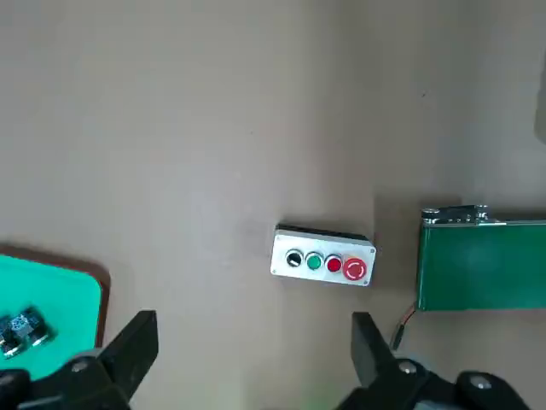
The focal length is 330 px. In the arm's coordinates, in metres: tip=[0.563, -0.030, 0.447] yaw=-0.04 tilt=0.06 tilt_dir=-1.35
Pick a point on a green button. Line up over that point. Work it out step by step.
Green button: at (313, 260)
Going straight down, the gripper lands at: (270, 191)
Error right in the picture ≈ 0.071 m
Error up in the picture ≈ -0.106 m
Picture right, in the arm's axes = (cos(yaw), sin(yaw)) = (cos(-0.04), sin(-0.04)) = (0.999, -0.040)
Picture up, in the arm's axes = (-sin(yaw), cos(yaw)) = (0.040, 0.999)
Move = error right × picture right + error up × picture up = 0.071 × (0.999, -0.040) + (-0.106) × (0.040, 0.999) = (0.067, -0.109) m
Target = tip + move = (0.563, -0.030) + (0.067, -0.109) = (0.630, -0.139) m
Distance to move = √(0.067² + (-0.109)²) = 0.128 m
Lined up before moving (within 0.02 m)? 0.128 ≥ 0.02, so no
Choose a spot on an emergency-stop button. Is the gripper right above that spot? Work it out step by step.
Emergency-stop button: at (353, 266)
Going straight down, the gripper lands at: (270, 191)
Error right in the picture ≈ 0.136 m
Error up in the picture ≈ -0.114 m
Picture right, in the arm's axes = (cos(yaw), sin(yaw)) = (cos(-0.04), sin(-0.04)) = (0.999, -0.040)
Picture up, in the arm's axes = (-sin(yaw), cos(yaw)) = (0.040, 0.999)
Move = error right × picture right + error up × picture up = 0.136 × (0.999, -0.040) + (-0.114) × (0.040, 0.999) = (0.131, -0.119) m
Target = tip + move = (0.563, -0.030) + (0.131, -0.119) = (0.694, -0.149) m
Distance to move = √(0.131² + (-0.119)²) = 0.177 m
Lined up (within 0.02 m)? 0.177 ≥ 0.02, so no
